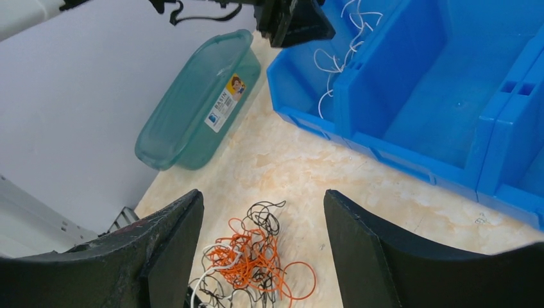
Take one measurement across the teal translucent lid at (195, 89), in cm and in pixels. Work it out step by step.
Physical span ~ 36.6 cm
Edges: (146, 164), (234, 32)
Span in pixels = sqrt((234 - 146)**2 + (164 - 32)**2) = 159 px
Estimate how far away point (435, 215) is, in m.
0.29
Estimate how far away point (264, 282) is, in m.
0.36
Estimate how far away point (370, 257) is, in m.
0.08
